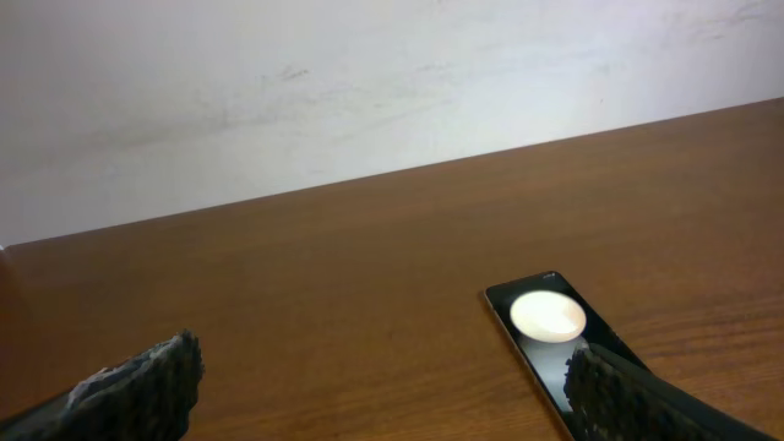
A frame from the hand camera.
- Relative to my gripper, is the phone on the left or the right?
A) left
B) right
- B
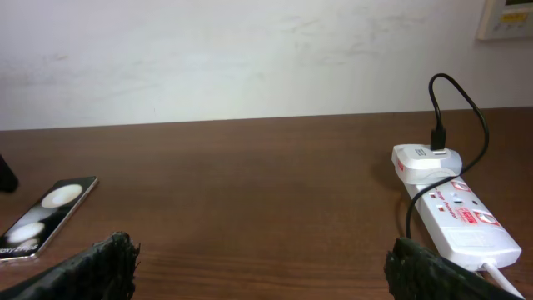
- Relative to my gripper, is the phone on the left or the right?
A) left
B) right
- A
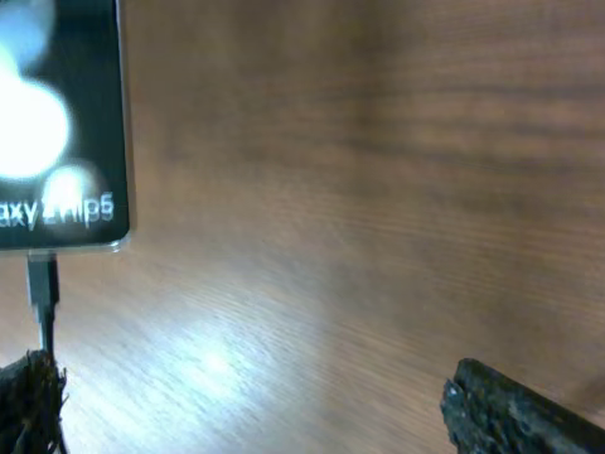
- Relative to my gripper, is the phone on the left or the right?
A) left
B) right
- A
